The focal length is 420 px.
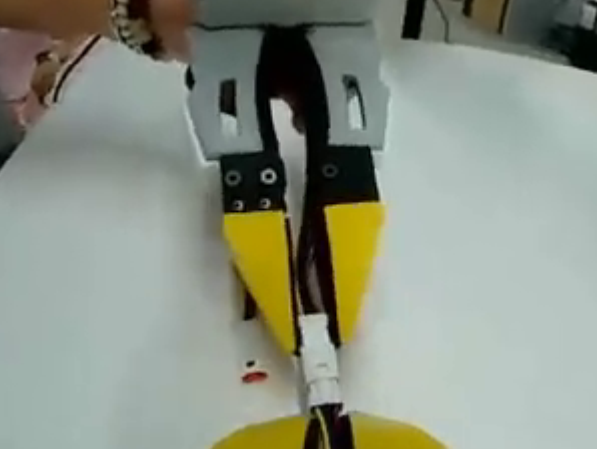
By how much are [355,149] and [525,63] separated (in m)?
0.602

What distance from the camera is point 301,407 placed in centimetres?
14.6

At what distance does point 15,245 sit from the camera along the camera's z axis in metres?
0.203

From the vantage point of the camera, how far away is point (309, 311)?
15.3 cm

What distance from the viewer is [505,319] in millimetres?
182

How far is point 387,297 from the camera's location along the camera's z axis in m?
0.192

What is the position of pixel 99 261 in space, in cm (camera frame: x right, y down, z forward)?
(-10.2, 1.8, 19.9)

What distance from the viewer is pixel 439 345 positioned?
0.560 ft

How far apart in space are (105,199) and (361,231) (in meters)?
0.170

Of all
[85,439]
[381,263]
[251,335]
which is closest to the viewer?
[85,439]

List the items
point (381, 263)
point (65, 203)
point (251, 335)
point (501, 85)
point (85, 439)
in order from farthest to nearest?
point (501, 85), point (65, 203), point (381, 263), point (251, 335), point (85, 439)

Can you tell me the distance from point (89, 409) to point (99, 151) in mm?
203

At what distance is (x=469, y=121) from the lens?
35.7 centimetres

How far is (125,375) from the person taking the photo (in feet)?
0.496

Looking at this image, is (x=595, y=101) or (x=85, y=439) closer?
(x=85, y=439)

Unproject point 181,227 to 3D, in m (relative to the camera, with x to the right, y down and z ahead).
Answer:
(-0.063, 0.001, 0.223)

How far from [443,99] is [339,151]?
0.960ft

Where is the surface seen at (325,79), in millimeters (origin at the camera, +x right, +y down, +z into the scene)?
(10, -57, 159)

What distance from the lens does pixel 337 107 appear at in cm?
15.6

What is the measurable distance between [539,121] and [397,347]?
33.8 centimetres

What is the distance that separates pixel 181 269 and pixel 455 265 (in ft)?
0.456

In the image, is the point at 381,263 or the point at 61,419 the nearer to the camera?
the point at 61,419

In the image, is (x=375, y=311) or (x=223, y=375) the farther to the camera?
(x=375, y=311)
